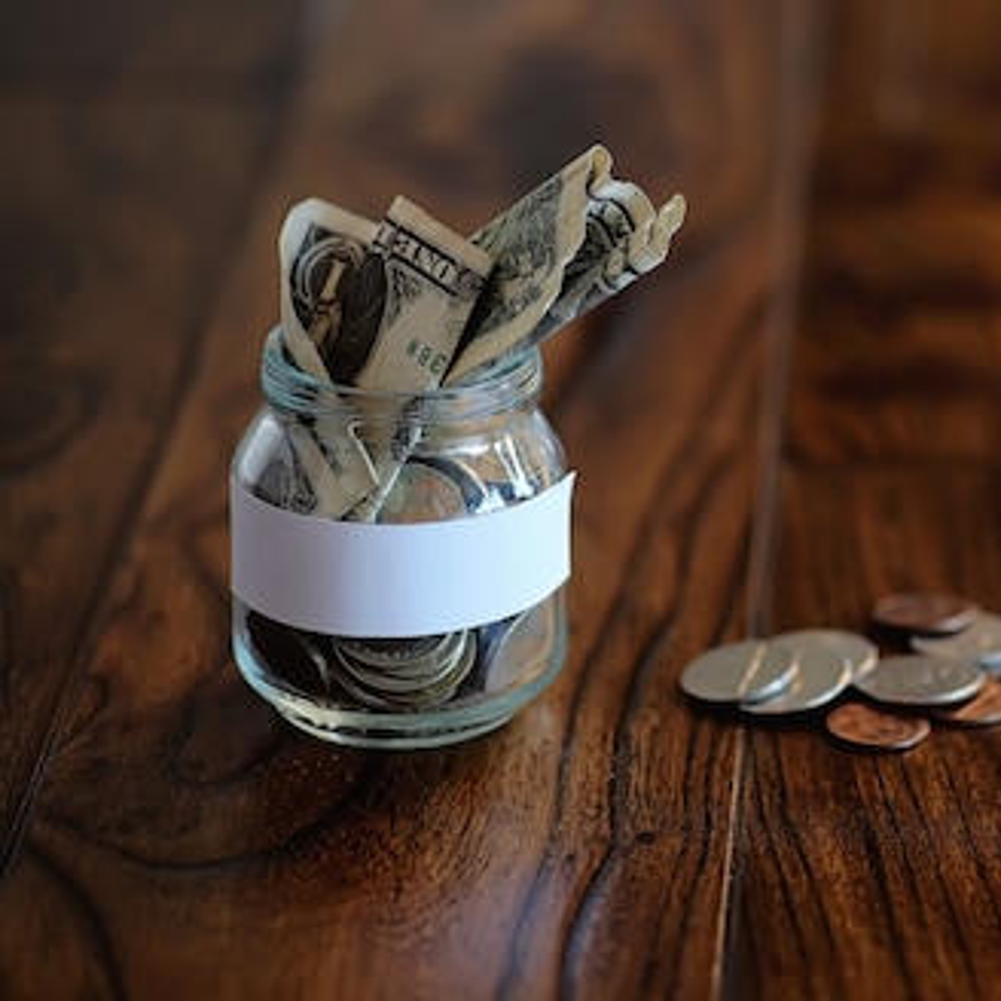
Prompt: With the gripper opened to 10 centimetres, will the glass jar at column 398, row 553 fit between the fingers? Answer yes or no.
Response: Yes.

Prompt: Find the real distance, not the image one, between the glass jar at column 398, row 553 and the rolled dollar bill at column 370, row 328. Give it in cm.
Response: Approximately 4.0 centimetres.

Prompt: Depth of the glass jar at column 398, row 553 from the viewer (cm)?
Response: Approximately 72.5 centimetres.

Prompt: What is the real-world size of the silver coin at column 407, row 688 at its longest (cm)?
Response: Approximately 2.3 centimetres.

